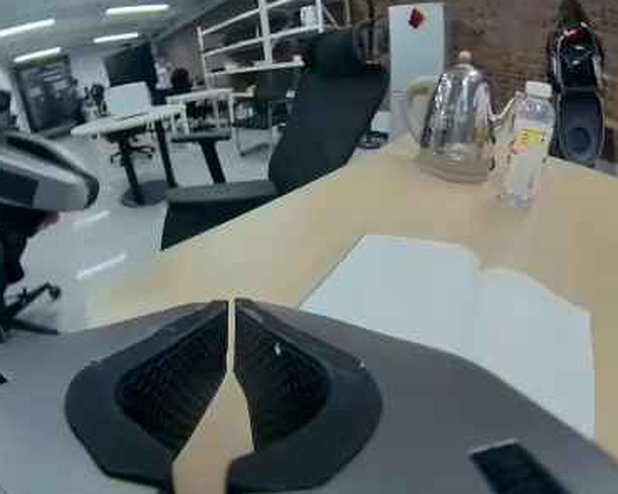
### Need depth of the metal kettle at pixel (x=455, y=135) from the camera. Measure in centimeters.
45.8 cm

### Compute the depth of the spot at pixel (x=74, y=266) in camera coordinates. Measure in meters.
1.225 m

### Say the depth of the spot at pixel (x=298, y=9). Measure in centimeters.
237.3 cm

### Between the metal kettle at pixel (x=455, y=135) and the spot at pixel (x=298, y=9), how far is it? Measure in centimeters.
335.4 cm

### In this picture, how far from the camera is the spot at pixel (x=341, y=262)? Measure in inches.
12.4 in

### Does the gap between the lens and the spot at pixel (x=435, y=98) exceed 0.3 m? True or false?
true

